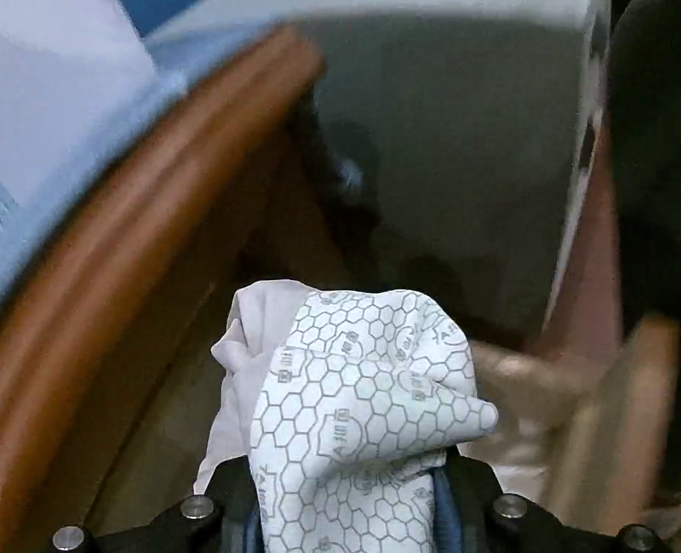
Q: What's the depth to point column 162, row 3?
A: 47.7 cm
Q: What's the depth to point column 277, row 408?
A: 8.8 cm
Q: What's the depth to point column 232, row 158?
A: 15.4 cm
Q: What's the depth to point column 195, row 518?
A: 7.1 cm
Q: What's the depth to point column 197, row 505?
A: 7.5 cm
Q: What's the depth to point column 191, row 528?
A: 6.8 cm
